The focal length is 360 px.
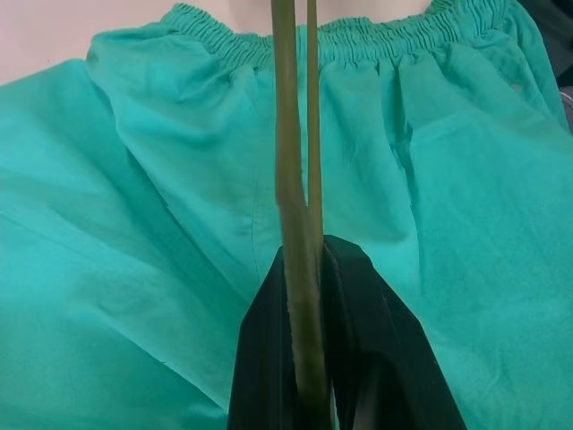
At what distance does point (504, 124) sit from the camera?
0.533ft

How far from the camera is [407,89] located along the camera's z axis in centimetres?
18.4

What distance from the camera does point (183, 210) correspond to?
0.498ft

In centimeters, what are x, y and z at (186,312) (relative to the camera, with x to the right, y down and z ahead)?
(-4.0, 3.7, 13.7)

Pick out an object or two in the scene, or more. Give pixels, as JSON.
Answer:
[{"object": "wire", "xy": [295, 224]}]

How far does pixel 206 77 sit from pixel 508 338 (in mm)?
190

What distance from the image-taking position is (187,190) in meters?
0.151

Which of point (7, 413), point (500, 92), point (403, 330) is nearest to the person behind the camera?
point (403, 330)

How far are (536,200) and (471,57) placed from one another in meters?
0.089

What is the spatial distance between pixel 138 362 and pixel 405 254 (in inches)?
4.45

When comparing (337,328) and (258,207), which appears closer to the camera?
(337,328)

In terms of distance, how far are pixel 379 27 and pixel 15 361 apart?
0.260 metres

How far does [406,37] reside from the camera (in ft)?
0.675

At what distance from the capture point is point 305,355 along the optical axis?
0.067 meters

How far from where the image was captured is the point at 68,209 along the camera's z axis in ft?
0.493

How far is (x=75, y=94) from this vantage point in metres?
0.188

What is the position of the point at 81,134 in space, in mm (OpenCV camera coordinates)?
(-104, -41, 174)

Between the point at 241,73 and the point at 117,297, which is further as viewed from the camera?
the point at 241,73
